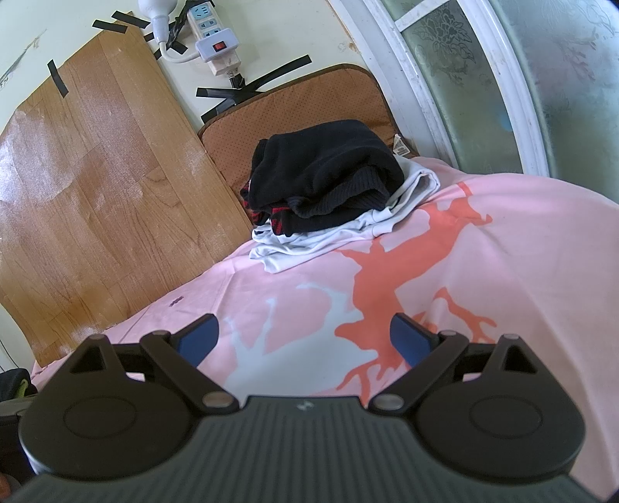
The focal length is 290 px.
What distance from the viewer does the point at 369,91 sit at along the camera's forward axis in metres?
0.405

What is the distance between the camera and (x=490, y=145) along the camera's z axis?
0.399 metres

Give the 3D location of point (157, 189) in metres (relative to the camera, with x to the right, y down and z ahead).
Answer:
(-0.261, -0.127, 0.429)

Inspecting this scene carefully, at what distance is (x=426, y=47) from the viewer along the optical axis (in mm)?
367

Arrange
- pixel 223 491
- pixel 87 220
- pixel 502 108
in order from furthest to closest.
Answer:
1. pixel 87 220
2. pixel 502 108
3. pixel 223 491

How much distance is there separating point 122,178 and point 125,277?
0.187 metres

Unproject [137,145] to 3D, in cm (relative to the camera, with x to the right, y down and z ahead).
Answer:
(-30.1, -20.5, 40.4)

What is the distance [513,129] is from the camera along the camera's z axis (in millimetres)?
338

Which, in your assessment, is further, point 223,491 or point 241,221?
point 241,221

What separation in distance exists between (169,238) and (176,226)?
26 mm

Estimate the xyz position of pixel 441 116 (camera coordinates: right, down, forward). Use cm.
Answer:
(23.2, -26.5, 43.3)

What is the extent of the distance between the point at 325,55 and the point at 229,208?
0.305 meters

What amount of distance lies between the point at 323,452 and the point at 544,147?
0.473 meters

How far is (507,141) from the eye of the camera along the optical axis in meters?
0.368

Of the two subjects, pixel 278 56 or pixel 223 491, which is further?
pixel 278 56

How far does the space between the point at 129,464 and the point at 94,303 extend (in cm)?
61.8

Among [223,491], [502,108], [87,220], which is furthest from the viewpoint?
[87,220]

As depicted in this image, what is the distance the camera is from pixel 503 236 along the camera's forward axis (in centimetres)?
19.5

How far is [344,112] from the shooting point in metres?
0.412

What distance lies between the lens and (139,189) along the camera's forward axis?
0.427m

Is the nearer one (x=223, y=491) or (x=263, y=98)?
(x=223, y=491)

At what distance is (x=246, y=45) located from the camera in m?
0.369
